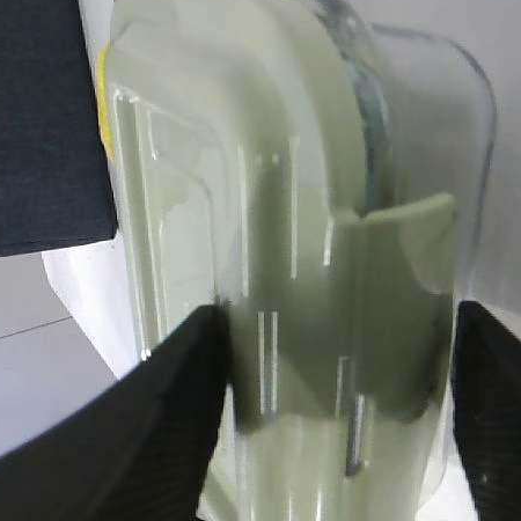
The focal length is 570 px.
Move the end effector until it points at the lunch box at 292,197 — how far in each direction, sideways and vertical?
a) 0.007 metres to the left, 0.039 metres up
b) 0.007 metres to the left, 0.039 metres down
a)
